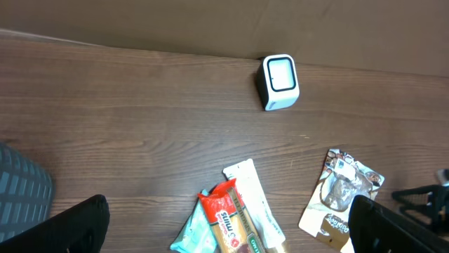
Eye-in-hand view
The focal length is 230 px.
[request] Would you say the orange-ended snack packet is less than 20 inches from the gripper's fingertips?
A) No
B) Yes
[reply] B)
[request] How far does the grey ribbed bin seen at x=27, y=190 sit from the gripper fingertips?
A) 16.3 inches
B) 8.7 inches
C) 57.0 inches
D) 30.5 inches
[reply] A)
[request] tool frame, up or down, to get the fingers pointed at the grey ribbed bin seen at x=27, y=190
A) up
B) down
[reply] B)
